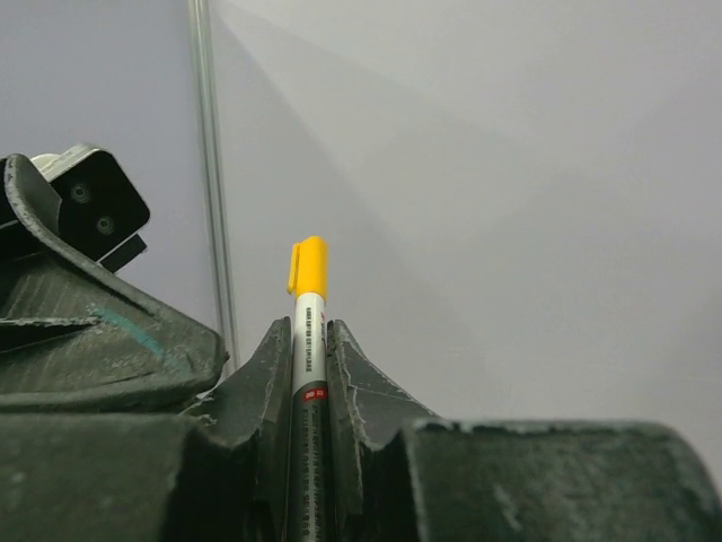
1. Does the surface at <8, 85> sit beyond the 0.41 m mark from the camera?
Yes
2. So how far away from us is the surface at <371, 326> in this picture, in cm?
~86.9 cm
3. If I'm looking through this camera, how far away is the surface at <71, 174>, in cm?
~19.7 cm
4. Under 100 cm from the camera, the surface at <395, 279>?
Yes
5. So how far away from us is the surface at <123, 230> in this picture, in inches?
~8.7 in
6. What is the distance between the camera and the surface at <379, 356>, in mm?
~871 mm
